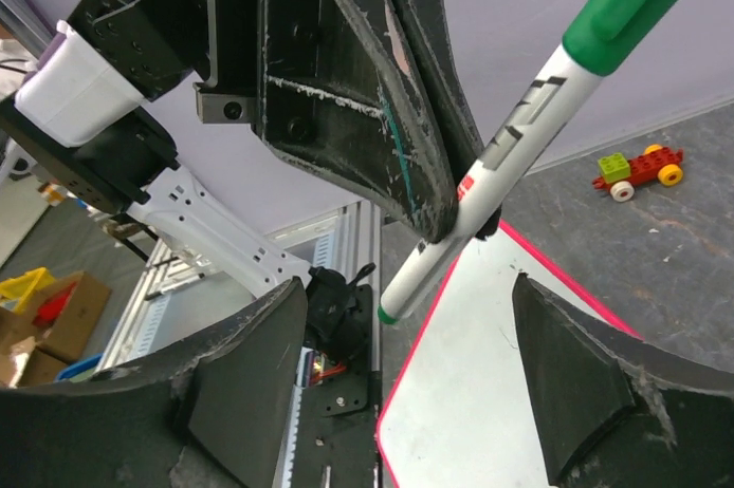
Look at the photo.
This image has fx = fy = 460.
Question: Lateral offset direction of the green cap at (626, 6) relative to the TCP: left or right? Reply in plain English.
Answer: Looks like right.

